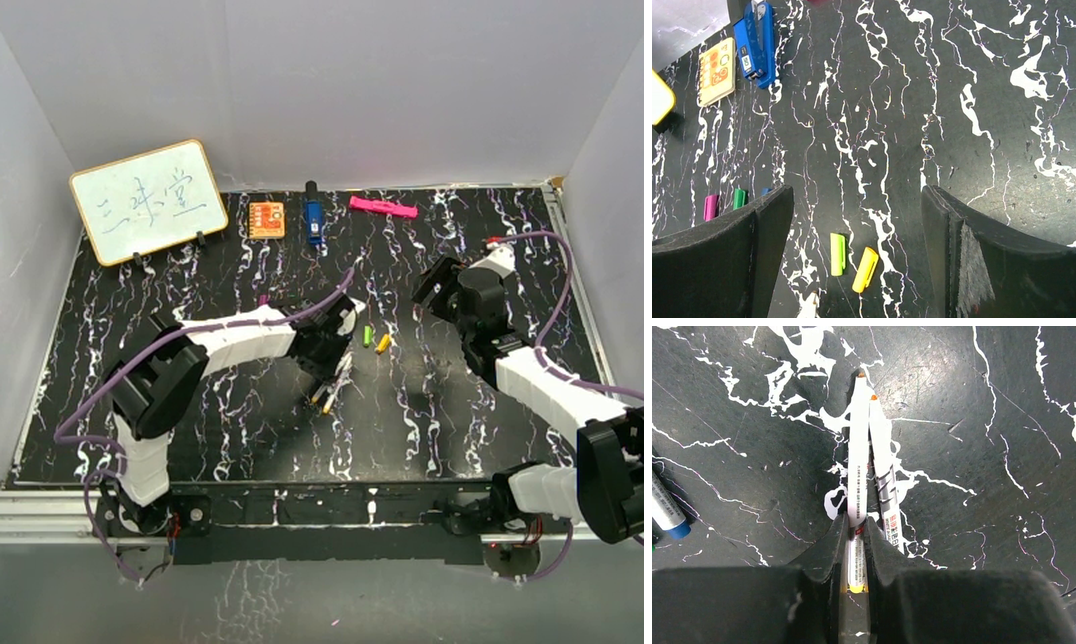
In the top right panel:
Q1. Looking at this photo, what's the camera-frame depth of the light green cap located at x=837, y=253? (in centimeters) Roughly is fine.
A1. 29 centimeters.

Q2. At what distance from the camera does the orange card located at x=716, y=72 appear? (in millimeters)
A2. 477 millimeters.

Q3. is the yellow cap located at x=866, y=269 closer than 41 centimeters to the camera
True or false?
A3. True.

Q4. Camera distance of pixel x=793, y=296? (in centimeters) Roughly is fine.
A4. 32 centimeters.

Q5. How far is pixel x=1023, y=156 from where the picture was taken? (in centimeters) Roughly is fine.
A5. 23 centimeters.

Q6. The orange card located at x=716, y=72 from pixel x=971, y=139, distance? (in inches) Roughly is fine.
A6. 17 inches.

